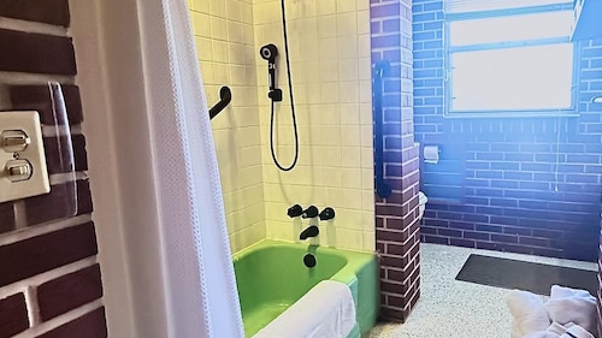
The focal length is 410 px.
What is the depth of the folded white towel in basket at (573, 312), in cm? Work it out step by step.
Edge pixels: (548, 300), (599, 316)
Actual size ≈ 25.0 cm
Size in pixels = sqrt((599 - 548)^2 + (316 - 300)^2) = 53 px
Depth = focal length * actual size / size in pixels = 410 * 25.0 / 53 = 193.4 cm
